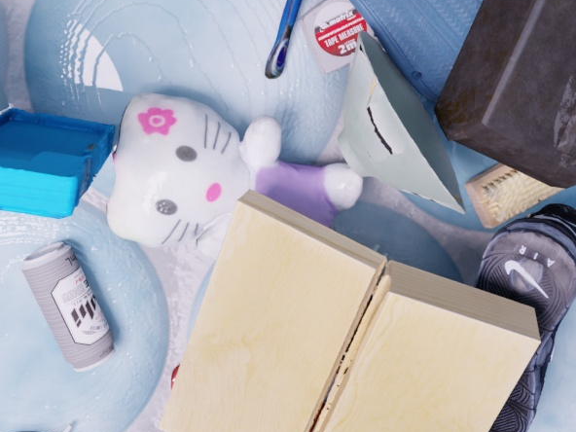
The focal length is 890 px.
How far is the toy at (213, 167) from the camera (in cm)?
76.0
